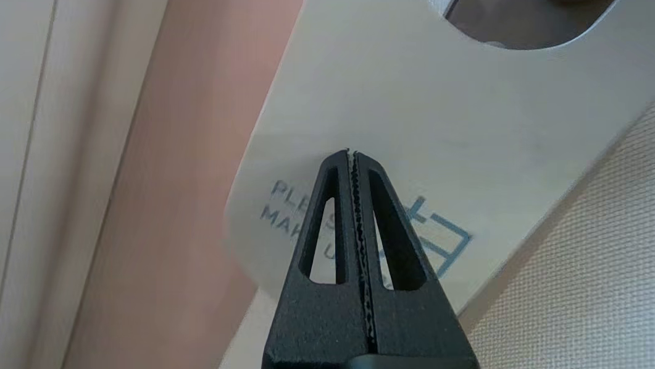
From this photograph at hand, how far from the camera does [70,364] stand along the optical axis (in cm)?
63.0

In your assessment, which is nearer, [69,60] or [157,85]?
[69,60]

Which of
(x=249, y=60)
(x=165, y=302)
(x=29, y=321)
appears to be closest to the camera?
(x=249, y=60)

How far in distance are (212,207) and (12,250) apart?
0.906 feet

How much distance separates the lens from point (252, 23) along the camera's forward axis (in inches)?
12.95

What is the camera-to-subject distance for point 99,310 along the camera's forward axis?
0.556 metres

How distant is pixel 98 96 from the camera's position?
42.6cm

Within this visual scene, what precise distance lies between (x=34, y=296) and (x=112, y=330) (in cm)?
10.7

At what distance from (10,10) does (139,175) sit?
0.210 metres

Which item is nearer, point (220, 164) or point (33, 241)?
point (220, 164)

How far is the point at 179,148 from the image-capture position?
40.9cm

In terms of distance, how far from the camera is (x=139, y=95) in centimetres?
49.3

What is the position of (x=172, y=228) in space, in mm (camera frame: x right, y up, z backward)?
(-165, -46, -412)

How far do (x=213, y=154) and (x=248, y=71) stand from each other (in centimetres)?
8.5

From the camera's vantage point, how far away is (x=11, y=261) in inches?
17.59

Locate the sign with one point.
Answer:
(408,98)

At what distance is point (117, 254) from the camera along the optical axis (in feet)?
1.689

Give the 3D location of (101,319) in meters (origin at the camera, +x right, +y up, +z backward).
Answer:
(-0.322, -0.193, -0.546)
